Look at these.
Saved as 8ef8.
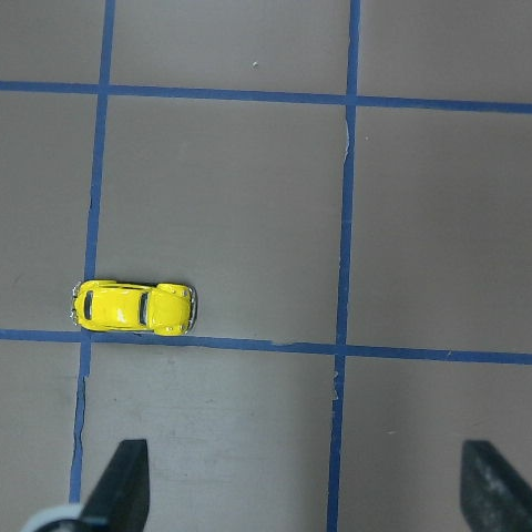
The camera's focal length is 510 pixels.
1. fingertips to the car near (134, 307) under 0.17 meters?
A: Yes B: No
B: No
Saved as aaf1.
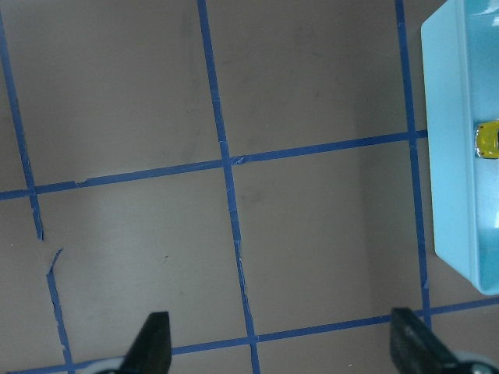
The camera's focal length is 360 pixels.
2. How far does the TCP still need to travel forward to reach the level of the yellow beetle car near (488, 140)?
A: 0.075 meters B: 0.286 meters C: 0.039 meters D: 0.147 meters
B: 0.286 meters
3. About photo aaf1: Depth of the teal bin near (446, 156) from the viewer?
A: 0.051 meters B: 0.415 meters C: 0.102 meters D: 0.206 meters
B: 0.415 meters
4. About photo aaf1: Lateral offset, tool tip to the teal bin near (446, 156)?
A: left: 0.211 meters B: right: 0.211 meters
B: right: 0.211 meters
